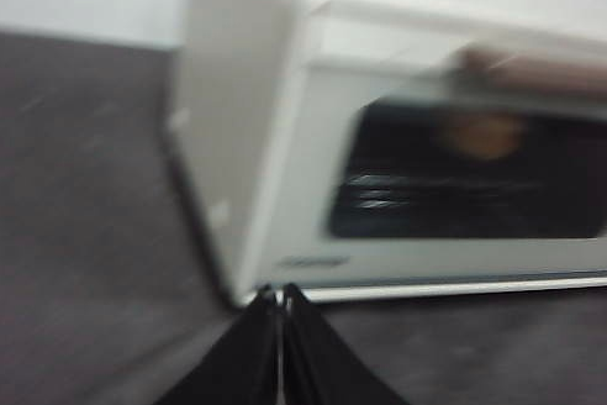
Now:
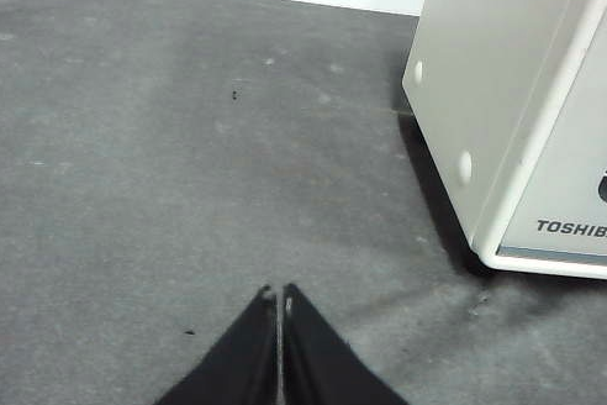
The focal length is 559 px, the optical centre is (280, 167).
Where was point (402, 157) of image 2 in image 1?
[175, 196]
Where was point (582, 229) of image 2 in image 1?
[315, 262]
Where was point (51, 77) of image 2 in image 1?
out of view
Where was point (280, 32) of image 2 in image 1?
[47, 69]
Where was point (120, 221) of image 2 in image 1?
out of view
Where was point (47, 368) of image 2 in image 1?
out of view
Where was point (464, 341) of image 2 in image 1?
hidden
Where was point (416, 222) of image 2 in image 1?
[185, 265]
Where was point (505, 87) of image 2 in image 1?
[244, 146]
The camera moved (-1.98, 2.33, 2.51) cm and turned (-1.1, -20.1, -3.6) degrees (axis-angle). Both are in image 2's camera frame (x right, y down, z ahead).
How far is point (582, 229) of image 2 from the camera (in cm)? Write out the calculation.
In image 1: (315, 262)
Lens distortion: small
Without the rotation = (315, 262) rotated by (1.1, 20.1, 3.6) degrees = (518, 267)
Disparity in x = 518 − 582 = -64 px
Pixels from centre = 518 − 280 = 238 px
Depth = (focal length × move right − pixels from centre × move ahead) ÷ disparity = (559 × (-1.98) − 238 × 2.51) ÷ (-64) = (-1106.82 − 597.38) ÷ (-64) = -1704.2 ÷ (-64) = 26.6 cm
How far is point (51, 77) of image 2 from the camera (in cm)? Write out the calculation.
In image 1: out of view, so can't triangulate
Estimated depth ≈ 45.6 cm
